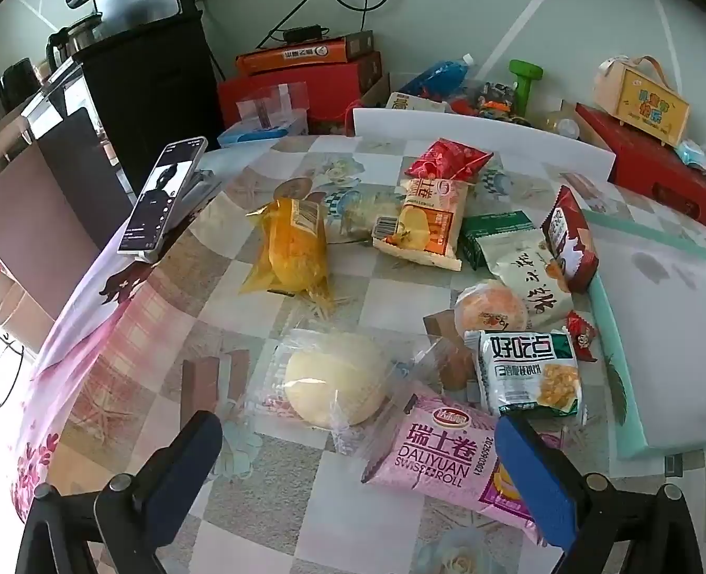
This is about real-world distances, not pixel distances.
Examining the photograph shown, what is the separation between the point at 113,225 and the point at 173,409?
78.4 centimetres

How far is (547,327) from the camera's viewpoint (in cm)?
20.0

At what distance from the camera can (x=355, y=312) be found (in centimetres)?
23.1

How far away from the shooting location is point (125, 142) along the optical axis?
0.409 meters

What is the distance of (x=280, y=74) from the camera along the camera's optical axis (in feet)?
1.690

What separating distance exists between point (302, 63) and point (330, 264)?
479 mm

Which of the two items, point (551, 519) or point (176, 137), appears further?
point (176, 137)

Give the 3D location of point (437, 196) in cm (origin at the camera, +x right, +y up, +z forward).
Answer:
(6.7, 7.3, 24.6)

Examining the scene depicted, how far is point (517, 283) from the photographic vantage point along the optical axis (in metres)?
0.211

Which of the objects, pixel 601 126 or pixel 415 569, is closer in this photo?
pixel 415 569

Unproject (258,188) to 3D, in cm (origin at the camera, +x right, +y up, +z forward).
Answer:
(-10.5, 11.2, 34.3)

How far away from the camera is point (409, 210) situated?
238 millimetres

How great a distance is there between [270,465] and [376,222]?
19.9cm

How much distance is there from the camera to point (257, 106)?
46.9 centimetres

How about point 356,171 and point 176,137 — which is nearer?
point 356,171

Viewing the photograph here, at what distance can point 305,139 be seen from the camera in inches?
16.83

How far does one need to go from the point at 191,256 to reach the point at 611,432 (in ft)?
1.160

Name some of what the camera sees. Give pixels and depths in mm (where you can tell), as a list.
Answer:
- clear-wrapped bun (335, 381)
- pink Swiss roll pack (437, 454): 132 mm
- green-and-white biscuit pack (529, 373): 161 mm
- teal-rimmed tray (615, 381): 159 mm
- worktop (264, 549): 128 mm
